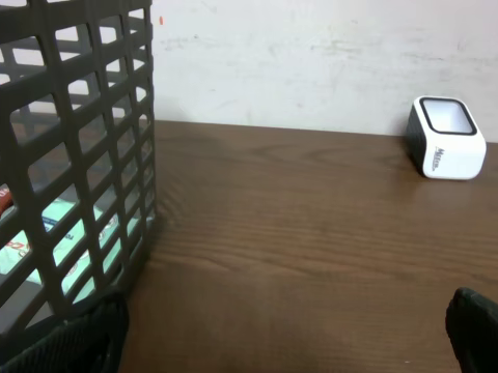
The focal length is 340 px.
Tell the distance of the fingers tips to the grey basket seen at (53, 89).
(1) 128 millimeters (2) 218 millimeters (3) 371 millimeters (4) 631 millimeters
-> (1) 128 millimeters
